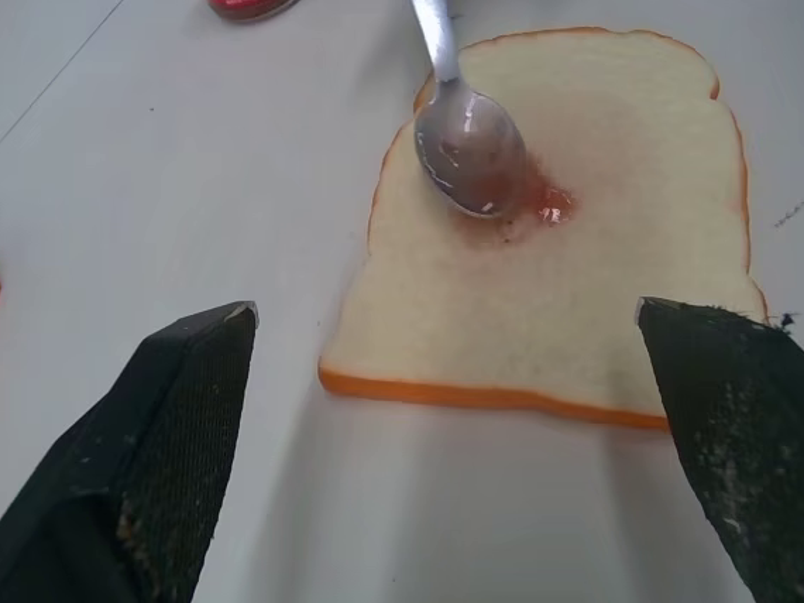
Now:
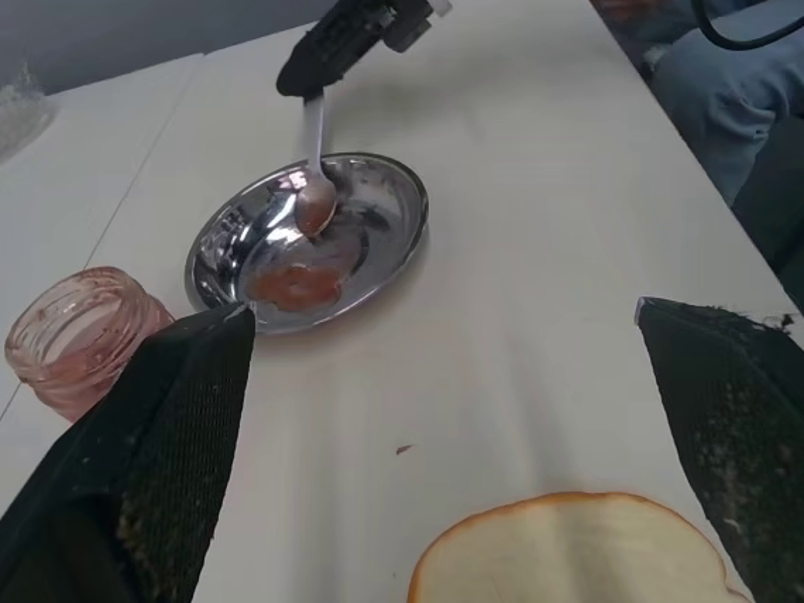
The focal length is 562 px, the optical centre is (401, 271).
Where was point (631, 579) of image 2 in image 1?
[628, 90]
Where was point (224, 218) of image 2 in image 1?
out of view
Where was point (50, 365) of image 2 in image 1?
out of view
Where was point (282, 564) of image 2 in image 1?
[327, 80]
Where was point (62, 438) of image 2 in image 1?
on the gripper
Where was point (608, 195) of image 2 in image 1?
out of view
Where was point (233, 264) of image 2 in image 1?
out of view
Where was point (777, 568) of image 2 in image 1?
on the gripper
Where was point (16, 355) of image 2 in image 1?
out of view
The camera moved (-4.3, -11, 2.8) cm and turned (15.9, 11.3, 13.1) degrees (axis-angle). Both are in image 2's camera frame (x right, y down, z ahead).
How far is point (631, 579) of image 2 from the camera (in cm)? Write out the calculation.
In image 1: (628, 90)
Lens distortion: small
Corrected for the turn = (628, 90) rotated by (-15.9, -11.3, -13.1) degrees = (474, 226)
Parallax in y = 226 - 579 = -353 px
Pixels from centre = 226 - 271 = -45 px
Depth = (focal length * move down - pixels from centre * move ahead) / parallax = (562 * (-11) - (-45) * 2.8) / (-353) = (-6182 - (-126)) / (-353) = -6056 / (-353) = 17.2 cm
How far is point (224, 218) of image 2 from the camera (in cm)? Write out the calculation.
In image 1: out of view, so can't triangulate
Depth by eye ≈ 33.6 cm
